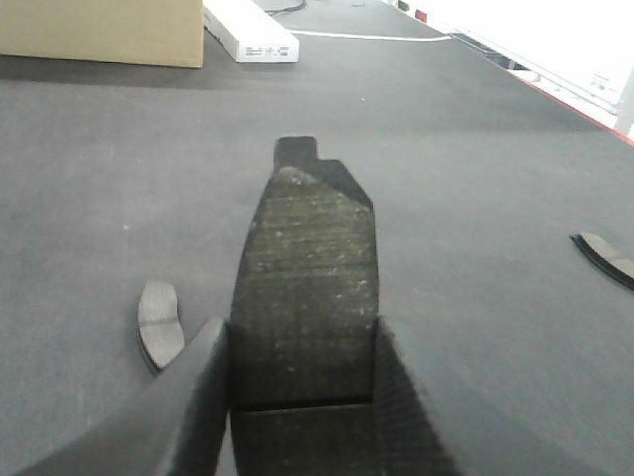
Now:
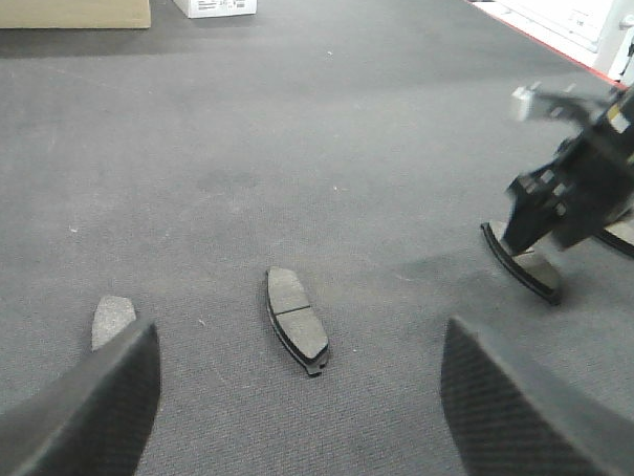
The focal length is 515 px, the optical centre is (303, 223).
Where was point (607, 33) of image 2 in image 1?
[627, 97]
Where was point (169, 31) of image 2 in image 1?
[218, 72]
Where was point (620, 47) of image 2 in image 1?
out of view
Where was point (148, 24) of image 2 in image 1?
[200, 64]
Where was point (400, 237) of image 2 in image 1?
[420, 258]
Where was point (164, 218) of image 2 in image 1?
[205, 224]
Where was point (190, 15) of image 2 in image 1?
[238, 59]
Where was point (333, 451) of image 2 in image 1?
hidden
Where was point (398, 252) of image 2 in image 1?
[417, 270]
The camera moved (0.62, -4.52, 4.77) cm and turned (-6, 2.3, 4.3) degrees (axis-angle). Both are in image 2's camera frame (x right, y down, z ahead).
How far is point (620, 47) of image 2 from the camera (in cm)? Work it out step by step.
Match in image 1: out of view, so can't triangulate
Estimated depth ≈ 94.0 cm
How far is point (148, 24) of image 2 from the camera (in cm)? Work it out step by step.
Match in image 1: (200, 64)
Lens distortion: small
Corrected for the turn = (200, 64) rotated by (6, -2.3, -4.3) degrees = (160, 10)
Parallax in y = 10 - 24 = -14 px
Pixels from centre = 10 - 223 = -213 px
Depth = (focal length × move down - pixels from centre × move ahead) / parallax = (515 × (-4.52) - (-213) × 4.77) / (-14) = (-2327.8 - (-1016.01)) / (-14) = -1311.79 / (-14) = 93.7 cm
